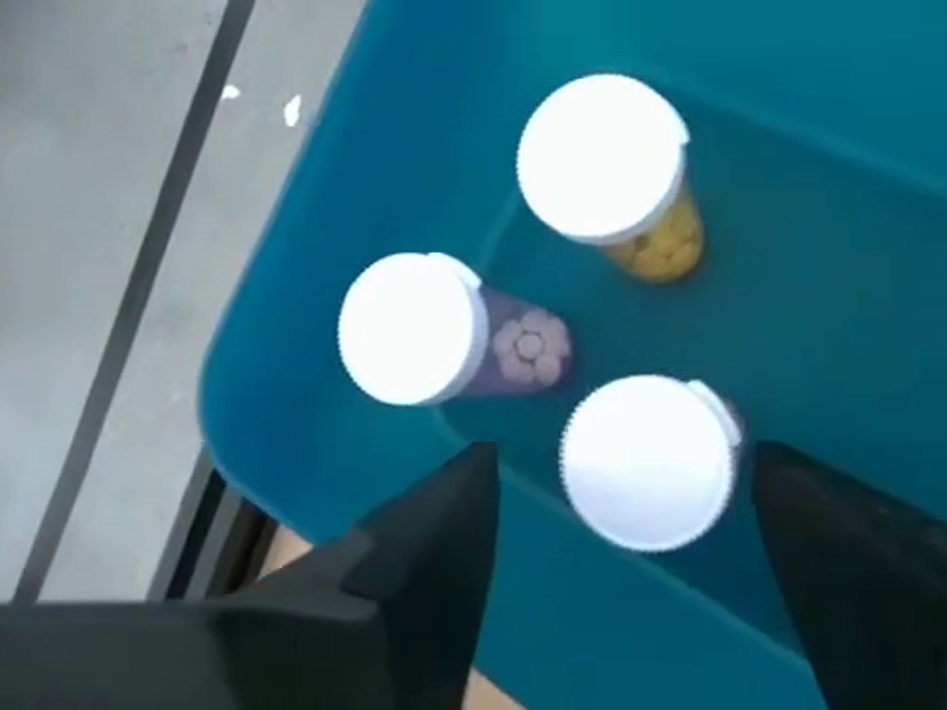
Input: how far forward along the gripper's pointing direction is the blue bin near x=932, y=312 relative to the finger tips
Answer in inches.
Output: 1.5 inches
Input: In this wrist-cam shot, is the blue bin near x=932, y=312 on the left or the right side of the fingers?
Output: right
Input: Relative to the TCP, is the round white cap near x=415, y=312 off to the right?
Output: no
